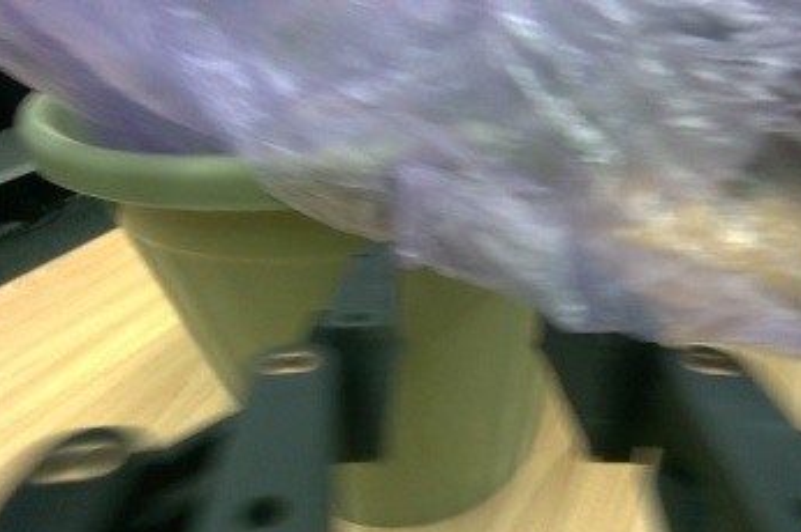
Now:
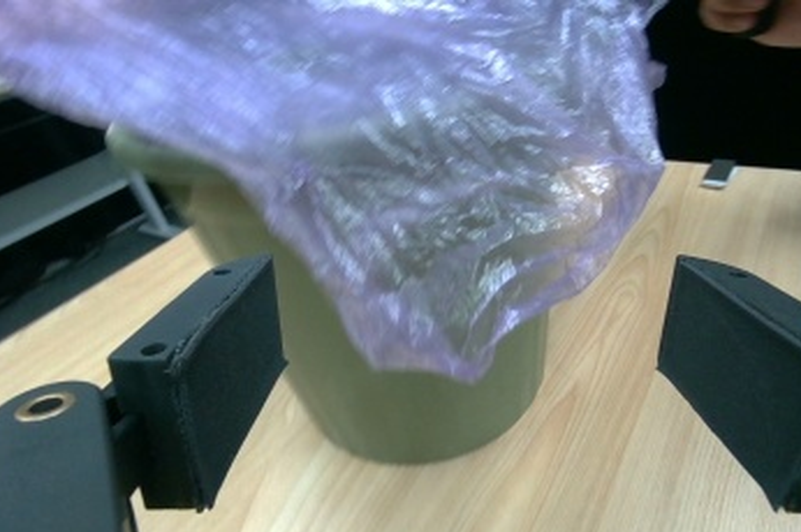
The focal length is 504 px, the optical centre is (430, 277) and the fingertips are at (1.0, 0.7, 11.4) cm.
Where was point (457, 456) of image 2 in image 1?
[439, 521]
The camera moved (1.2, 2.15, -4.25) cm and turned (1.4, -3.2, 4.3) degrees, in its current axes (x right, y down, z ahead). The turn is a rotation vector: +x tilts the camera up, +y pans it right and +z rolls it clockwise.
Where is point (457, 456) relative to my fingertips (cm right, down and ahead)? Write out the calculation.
Same point in image 1: (439, 521)
Lens distortion: small
Corrected for the turn = (439, 521) rotated by (-1.4, 3.2, -4.3) degrees = (487, 535)
Disparity in y = 535 − 456 = 79 px
Pixels from centre = 535 − 277 = 258 px
Depth = (focal length × move down − pixels from centre × move ahead) ÷ disparity = (504 × 2.15 − 258 × (-4.25)) ÷ 79 = (1083.6 − (-1096.5)) ÷ 79 = 2180.1 ÷ 79 = 27.6 cm
Right of the camera = (x − centre x) × depth ÷ focal length = (457 − 430) × 27.6 ÷ 504 = 1.5 cm
Down from the camera = (y − centre y) × depth ÷ focal length = (456 − 277) × 27.6 ÷ 504 = 9.8 cm
Offset = (right, down, depth) − fingertips = (1.5, 9.8, 27.6) − (1.0, 0.7, 11.4) = (0.5, 9.1, 16.2) cm
Between the fingers? no
